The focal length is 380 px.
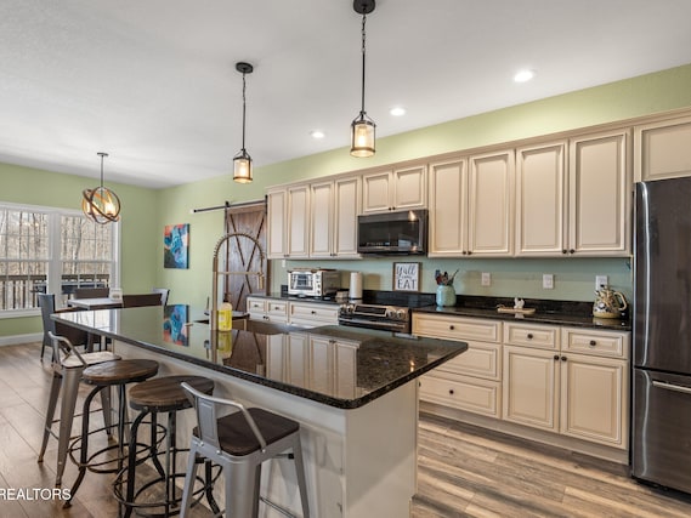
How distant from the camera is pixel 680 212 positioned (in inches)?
83.0

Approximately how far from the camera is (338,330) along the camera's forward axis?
218cm

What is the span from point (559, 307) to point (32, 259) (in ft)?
23.8

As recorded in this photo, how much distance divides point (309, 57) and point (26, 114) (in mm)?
3074

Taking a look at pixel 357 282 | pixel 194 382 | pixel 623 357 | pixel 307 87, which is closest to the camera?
pixel 194 382

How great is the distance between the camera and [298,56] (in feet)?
8.74

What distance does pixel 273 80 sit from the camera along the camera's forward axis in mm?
3025

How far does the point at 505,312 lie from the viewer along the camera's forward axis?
3.05 metres

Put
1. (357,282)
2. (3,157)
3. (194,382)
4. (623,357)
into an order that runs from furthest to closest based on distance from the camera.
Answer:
(3,157), (357,282), (623,357), (194,382)

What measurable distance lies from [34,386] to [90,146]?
284 centimetres

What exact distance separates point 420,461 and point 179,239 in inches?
231

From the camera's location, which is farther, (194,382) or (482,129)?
(482,129)

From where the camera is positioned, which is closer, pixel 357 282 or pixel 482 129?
pixel 482 129

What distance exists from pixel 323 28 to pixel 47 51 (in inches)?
76.9

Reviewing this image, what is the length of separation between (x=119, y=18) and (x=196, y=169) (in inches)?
145

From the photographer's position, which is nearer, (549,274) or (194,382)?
(194,382)

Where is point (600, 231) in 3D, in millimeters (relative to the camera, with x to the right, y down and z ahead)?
(1836, -201, 2690)

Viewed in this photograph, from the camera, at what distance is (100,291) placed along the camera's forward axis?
5443 millimetres

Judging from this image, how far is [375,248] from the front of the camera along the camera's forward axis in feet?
12.6

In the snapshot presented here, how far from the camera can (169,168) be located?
577 centimetres

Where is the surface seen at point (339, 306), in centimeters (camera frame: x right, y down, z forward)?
(-6, 48, 382)

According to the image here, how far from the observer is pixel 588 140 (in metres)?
2.74

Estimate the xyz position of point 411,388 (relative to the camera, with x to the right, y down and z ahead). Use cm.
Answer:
(31, 61, 177)
